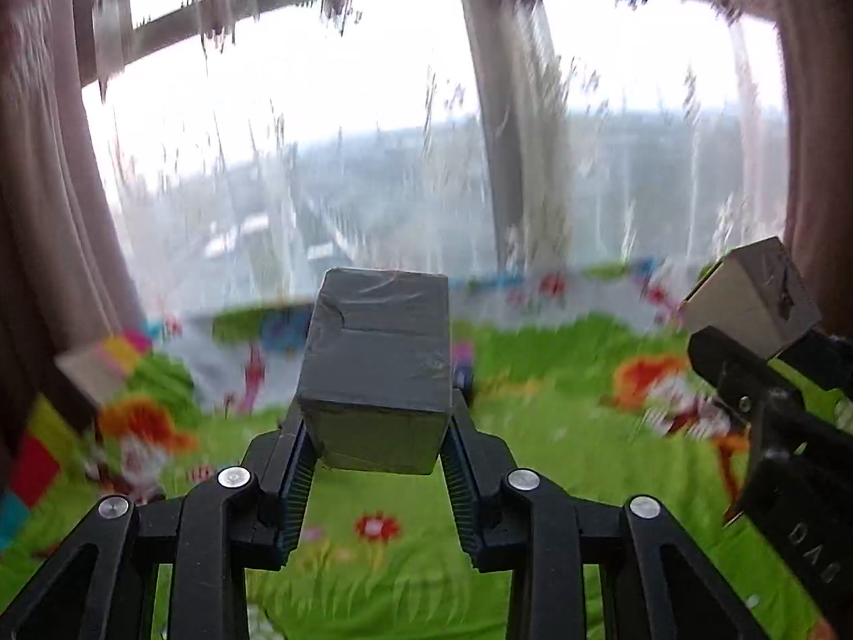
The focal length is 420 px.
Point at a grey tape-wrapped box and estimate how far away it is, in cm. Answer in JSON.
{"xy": [374, 389], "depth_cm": 9.0}
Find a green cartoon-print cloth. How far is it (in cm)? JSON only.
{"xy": [377, 608], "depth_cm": 22.7}
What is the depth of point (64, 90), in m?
0.409
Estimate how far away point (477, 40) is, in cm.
53.5
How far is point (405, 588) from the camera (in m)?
0.241
